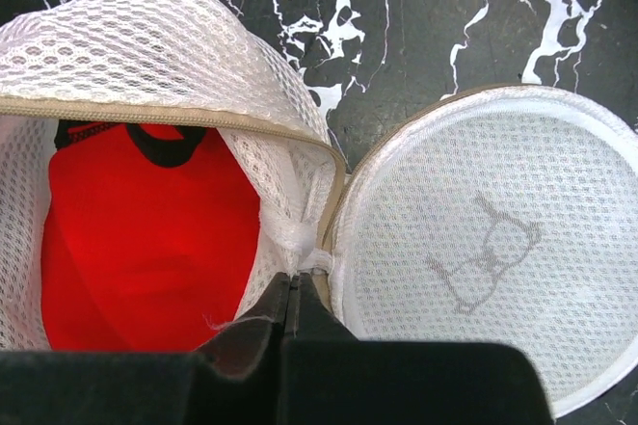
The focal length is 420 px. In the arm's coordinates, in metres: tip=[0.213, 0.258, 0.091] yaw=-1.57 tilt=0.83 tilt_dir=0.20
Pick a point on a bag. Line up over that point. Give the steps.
Bag: pixel (458, 259)
Spot straight below the gripper: (326, 257)
Error right in the picture: about 0.067 m
Error up in the picture: about 0.000 m
Picture right, in the arm's axes = (cos(yaw), sin(yaw)) = (cos(-1.57), sin(-1.57)) = (0.001, -1.000)
Picture up, in the arm's axes = (-sin(yaw), cos(yaw)) = (1.000, 0.001)
Move = error right * picture right + error up * picture up = 0.067 * (0.001, -1.000) + 0.000 * (1.000, 0.001) = (0.000, -0.067) m
New position = tip + move = (0.213, 0.258) + (0.000, -0.067) = (0.213, 0.191) m
Length of the move = sqrt(0.000^2 + (-0.067)^2) = 0.067 m
Lined up before moving (within 0.02 m)? 0.067 >= 0.02, so no
